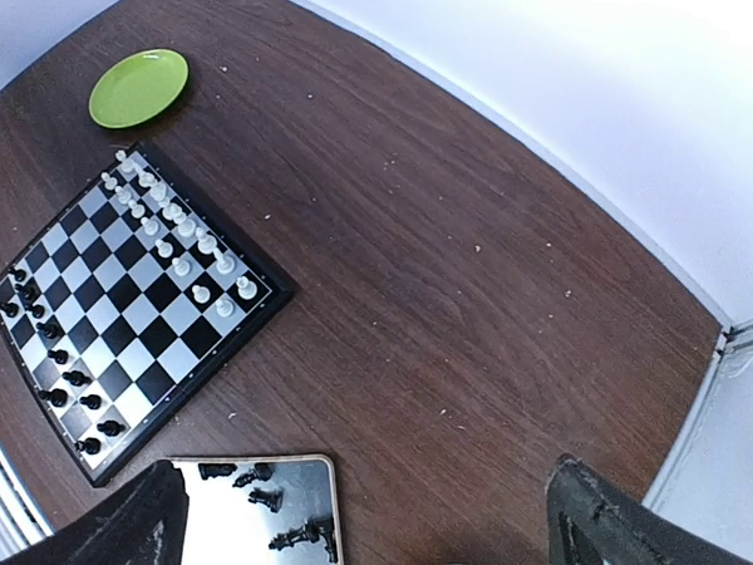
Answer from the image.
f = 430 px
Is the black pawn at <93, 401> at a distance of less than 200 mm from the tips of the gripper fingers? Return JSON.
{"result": false}
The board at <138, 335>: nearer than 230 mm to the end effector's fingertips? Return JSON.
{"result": false}
